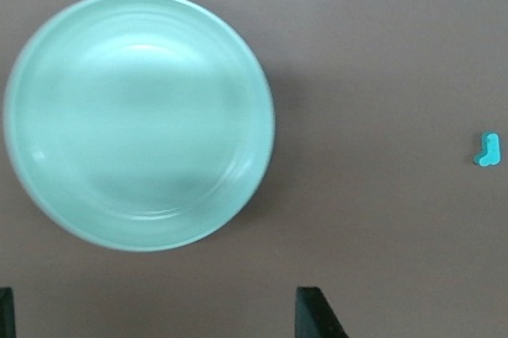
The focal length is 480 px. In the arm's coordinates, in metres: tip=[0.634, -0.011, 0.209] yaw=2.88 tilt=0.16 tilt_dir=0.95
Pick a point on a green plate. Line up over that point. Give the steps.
Green plate: at (139, 121)
Spot straight below the gripper: (187, 133)
Offset right in the image ≈ -0.037 m
Offset up in the image ≈ 0.010 m
Image right, in the arm's axes = (cos(yaw), sin(yaw)) = (cos(2.88), sin(2.88)) = (-0.966, 0.259)
Image up, in the arm's axes = (-sin(yaw), cos(yaw)) = (-0.259, -0.966)
Move = offset right * image right + offset up * image up = -0.037 * (-0.966, 0.259) + 0.010 * (-0.259, -0.966) = (0.033, -0.019) m
Target = tip + move = (0.634, -0.011) + (0.033, -0.019) = (0.667, -0.030) m
Distance to move = sqrt(0.033^2 + (-0.019)^2) = 0.038 m
Already lined up (within 0.02 m)? 0.038 >= 0.02, so no
